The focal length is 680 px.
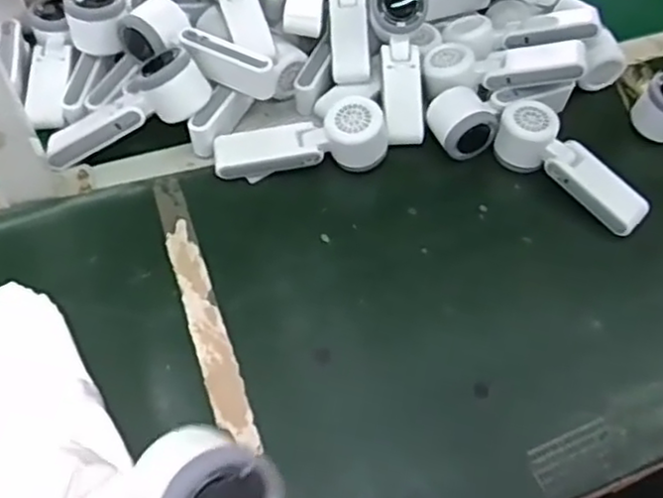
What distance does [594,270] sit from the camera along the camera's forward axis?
0.630 meters

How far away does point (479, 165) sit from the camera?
0.694m

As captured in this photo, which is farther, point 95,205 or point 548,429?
point 95,205

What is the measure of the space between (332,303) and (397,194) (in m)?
0.140

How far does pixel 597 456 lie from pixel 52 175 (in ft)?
1.761

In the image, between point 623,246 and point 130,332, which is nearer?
point 130,332

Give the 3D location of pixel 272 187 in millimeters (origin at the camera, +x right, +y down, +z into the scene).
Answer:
(-57, -60, 666)

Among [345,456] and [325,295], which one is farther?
[325,295]

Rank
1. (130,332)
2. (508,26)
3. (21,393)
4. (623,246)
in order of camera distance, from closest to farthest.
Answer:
(21,393)
(130,332)
(623,246)
(508,26)

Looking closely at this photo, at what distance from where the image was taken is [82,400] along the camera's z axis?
507 millimetres

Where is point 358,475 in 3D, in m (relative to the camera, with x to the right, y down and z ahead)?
(0.021, 0.170, 0.522)

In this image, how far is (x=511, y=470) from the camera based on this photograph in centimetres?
51.7

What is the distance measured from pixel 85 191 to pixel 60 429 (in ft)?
0.776

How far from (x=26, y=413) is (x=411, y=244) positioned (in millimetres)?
339

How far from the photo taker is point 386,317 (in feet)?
1.937

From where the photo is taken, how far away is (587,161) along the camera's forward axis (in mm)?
651

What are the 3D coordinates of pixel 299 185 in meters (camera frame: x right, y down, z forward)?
(-0.031, -0.063, 0.668)

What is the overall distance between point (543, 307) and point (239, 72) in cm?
36.4

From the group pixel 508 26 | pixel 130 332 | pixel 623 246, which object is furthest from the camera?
pixel 508 26

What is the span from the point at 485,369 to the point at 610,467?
119 mm

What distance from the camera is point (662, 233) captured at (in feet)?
2.115

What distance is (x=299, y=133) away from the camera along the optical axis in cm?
66.4

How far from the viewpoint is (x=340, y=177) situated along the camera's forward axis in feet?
2.223
